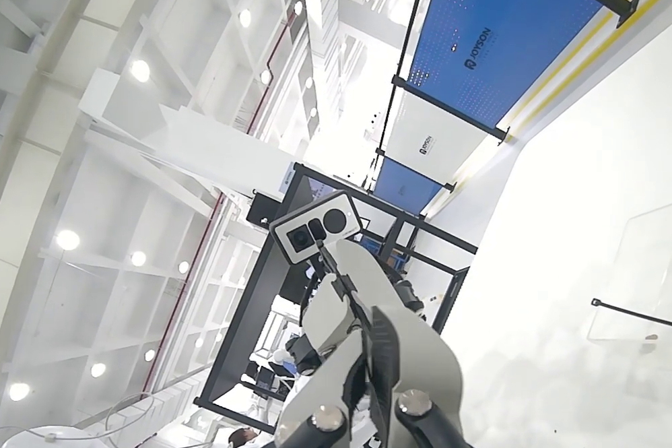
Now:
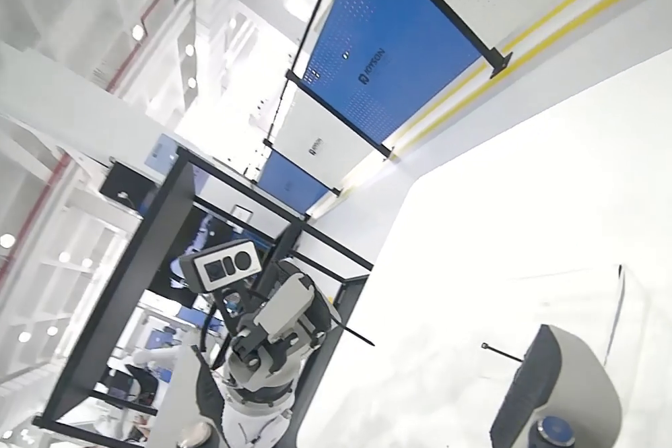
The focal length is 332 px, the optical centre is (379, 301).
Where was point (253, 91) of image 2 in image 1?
[366, 108]
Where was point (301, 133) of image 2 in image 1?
[411, 135]
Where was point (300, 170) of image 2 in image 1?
[412, 172]
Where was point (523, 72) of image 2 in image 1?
[656, 12]
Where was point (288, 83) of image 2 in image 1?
[395, 89]
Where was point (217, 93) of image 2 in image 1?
[335, 117]
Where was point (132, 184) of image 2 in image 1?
[269, 209]
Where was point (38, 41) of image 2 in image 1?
[190, 100]
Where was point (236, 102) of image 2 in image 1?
[351, 121]
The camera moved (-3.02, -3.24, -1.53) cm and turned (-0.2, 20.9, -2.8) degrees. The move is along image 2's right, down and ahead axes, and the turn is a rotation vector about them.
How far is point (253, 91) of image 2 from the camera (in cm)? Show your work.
Match in image 1: (366, 108)
Lens distortion: small
With the camera's turn undone = (366, 108) rotated by (0.2, -20.9, 2.8) degrees = (248, 87)
Parallax in x = 248 - 253 = -5 px, too small to triangulate
Estimated depth ≈ 470.9 cm
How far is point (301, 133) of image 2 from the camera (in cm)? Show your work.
Match in image 1: (411, 135)
Lens distortion: small
With the camera's turn undone = (411, 135) rotated by (0.2, -20.9, 2.8) degrees = (296, 128)
Parallax in x = 296 - 301 = -5 px, too small to triangulate
Estimated depth ≈ 226.0 cm
